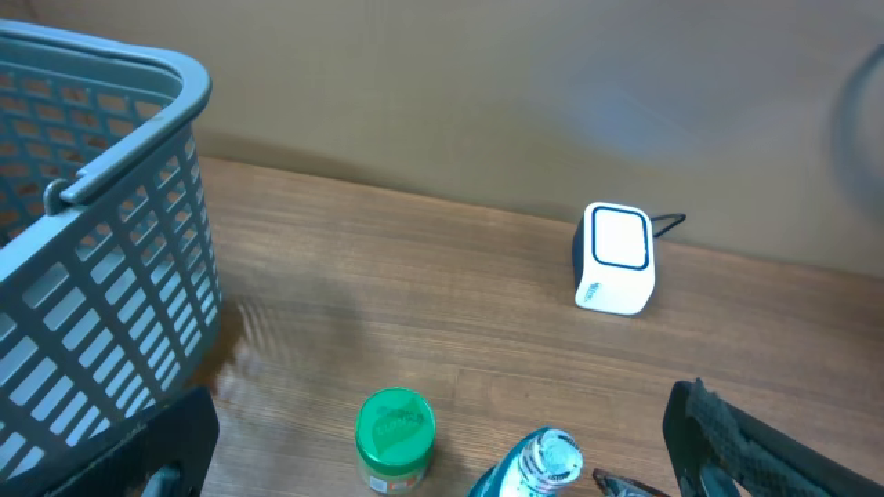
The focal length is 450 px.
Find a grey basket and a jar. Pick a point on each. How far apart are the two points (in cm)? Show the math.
Grey basket: pixel (112, 291), depth ≈ 29.6 cm
Jar: pixel (397, 420), depth ≈ 36.7 cm
Gap in the image plane ≈ 21.4 cm
Depth gap = 36.7 − 29.6 = 7.1 cm
Straight-line distance = √(gap in the image plane² + depth gap²) = √(21.4² + 7.1²) = 22.5 cm
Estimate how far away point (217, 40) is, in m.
0.582
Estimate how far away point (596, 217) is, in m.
0.575
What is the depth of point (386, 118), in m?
0.623
